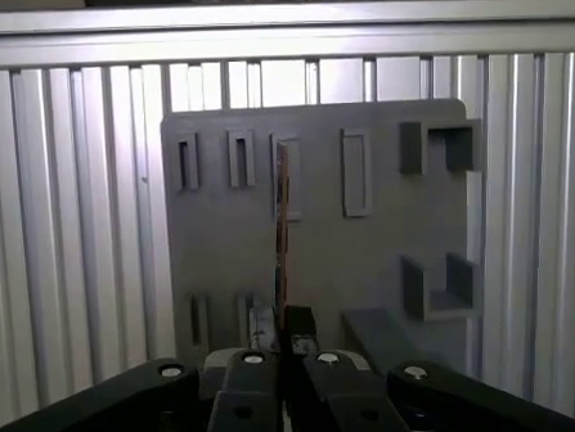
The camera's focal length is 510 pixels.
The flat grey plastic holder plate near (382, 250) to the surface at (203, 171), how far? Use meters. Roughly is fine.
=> Roughly 0.13 meters
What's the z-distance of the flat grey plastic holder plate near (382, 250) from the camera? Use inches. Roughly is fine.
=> Roughly 14 inches
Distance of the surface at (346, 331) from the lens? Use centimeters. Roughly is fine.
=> Roughly 37 centimeters
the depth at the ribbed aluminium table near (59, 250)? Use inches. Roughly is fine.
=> Roughly 13 inches
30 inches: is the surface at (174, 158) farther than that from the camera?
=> No
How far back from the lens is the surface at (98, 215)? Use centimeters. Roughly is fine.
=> Roughly 34 centimeters
